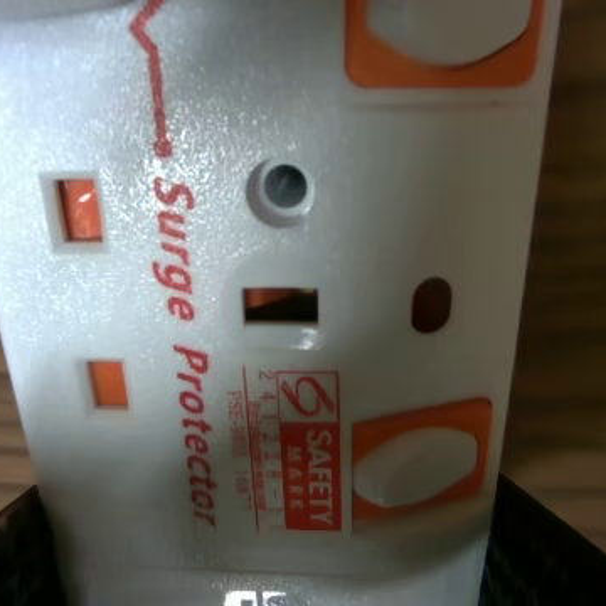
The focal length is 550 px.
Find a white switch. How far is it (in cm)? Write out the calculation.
Position in the image: (446, 32)
Edge pixels: (376, 33), (520, 33)
Size in the image = 520 − 376 = 144 px
Actual size ≈ 1.3 cm
Depth = focal length × actual size ÷ size in the image = 550 × 1.3 ÷ 144 = 5.0 cm
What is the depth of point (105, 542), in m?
0.074
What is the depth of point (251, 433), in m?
0.065
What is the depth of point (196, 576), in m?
0.074
